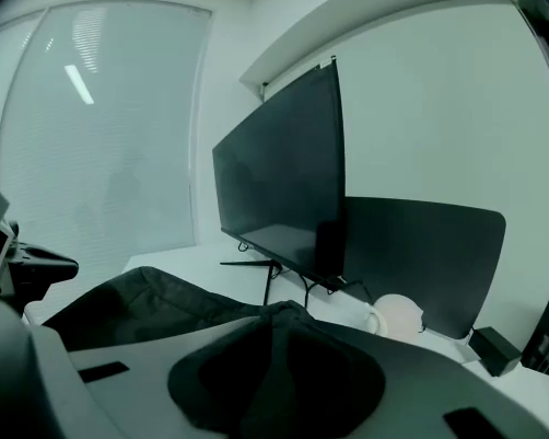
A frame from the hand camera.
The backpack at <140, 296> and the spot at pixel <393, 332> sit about 37.4 cm from each other.
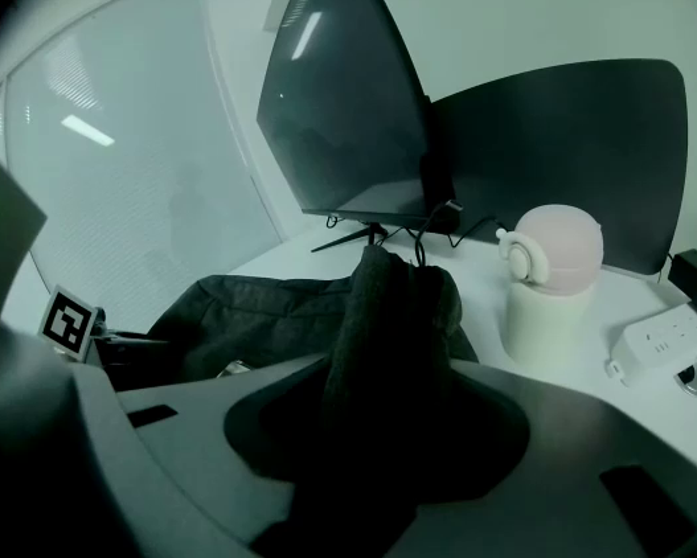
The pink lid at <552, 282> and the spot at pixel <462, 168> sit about 24.9 cm from each other.
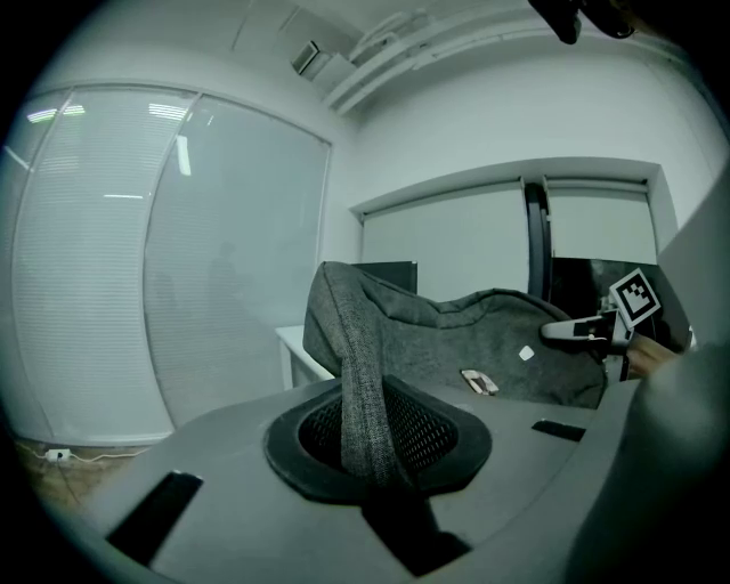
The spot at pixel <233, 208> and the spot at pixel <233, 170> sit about 24.8 cm from each other.
